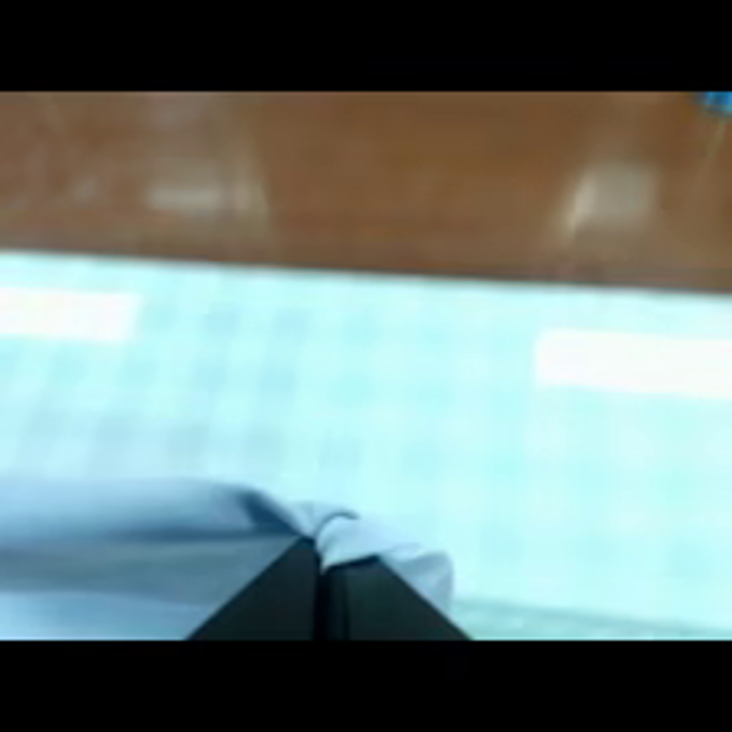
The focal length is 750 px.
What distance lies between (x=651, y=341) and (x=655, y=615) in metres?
0.284

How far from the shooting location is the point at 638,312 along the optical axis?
786 mm

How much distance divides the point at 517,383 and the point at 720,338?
0.210 meters

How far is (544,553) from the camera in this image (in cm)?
66.5

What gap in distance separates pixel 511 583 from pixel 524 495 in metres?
0.087

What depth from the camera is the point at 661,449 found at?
707 millimetres

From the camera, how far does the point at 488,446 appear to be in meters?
0.727

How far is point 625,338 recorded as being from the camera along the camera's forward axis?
2.529 feet

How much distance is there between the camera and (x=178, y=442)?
759mm

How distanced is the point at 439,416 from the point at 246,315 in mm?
245

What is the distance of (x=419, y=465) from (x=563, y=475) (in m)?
0.134

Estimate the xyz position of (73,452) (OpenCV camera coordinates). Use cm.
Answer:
(-24.9, 4.7, 76.4)

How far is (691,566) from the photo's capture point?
2.127 ft

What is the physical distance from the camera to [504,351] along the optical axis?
2.554 feet

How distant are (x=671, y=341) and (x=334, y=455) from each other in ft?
1.191

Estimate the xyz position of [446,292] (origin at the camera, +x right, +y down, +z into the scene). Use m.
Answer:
(0.141, -0.126, 0.822)

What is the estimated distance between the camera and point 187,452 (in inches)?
29.61

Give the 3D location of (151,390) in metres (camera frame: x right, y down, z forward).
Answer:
(-0.176, -0.017, 0.796)
